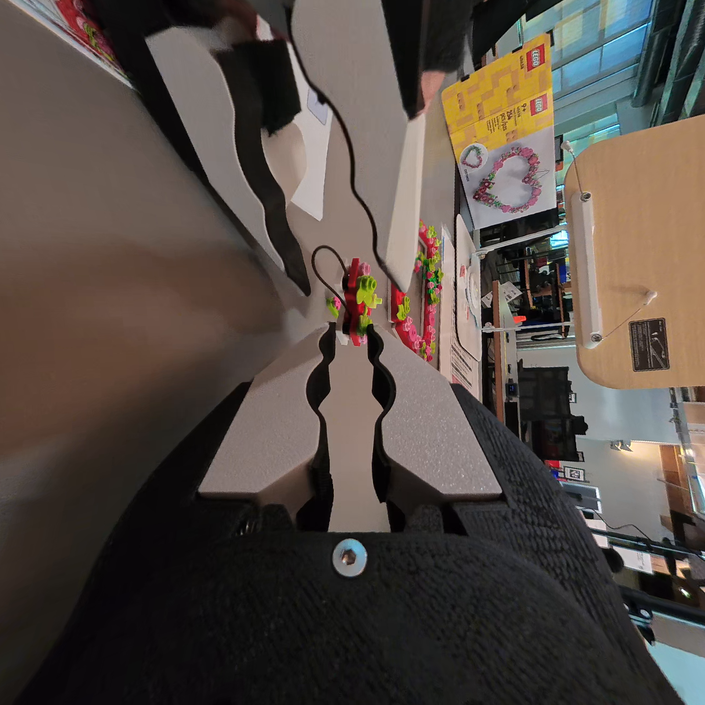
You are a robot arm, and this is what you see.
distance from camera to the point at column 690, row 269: 0.385 m
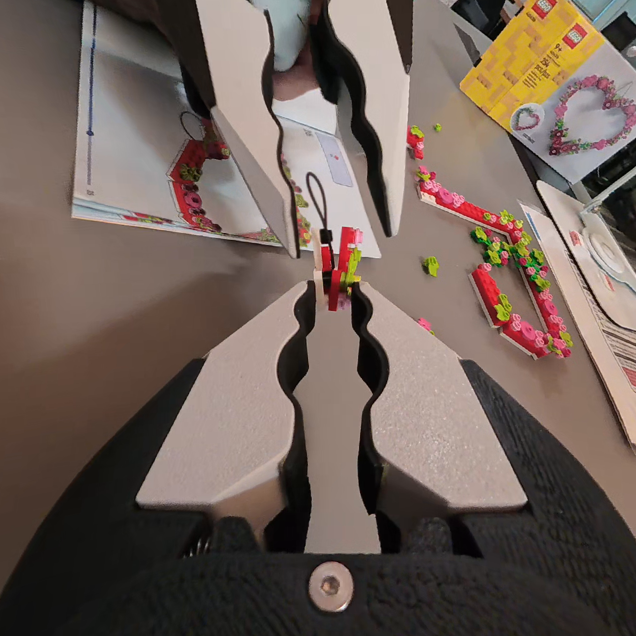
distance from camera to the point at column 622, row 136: 0.527 m
